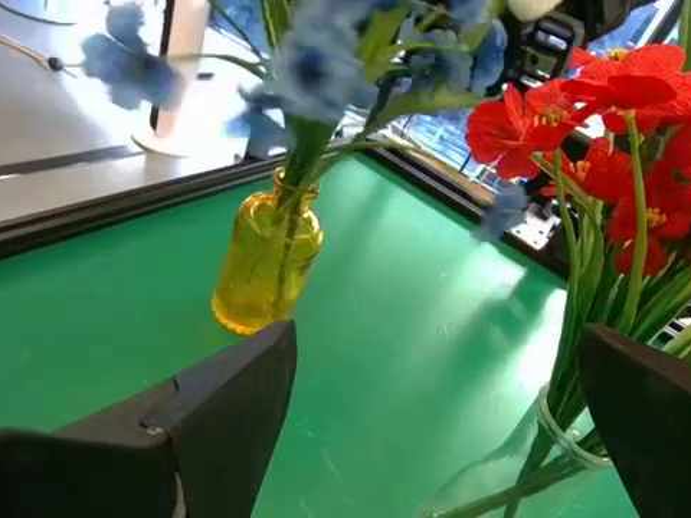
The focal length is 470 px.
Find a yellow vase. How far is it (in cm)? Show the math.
Position in the image: (278, 235)
Endpoints: (232, 238), (307, 272)
Apparent span = √((307 − 232)² + (272 − 238)²) = 82 px
Actual span ≈ 5.9 cm
Depth = focal length × actual span / apparent span = 470 × 5.9 / 82 = 33.8 cm
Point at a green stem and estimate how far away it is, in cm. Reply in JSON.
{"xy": [629, 308], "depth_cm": 17.5}
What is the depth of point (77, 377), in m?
0.30
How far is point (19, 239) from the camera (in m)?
0.36
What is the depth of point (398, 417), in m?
0.38
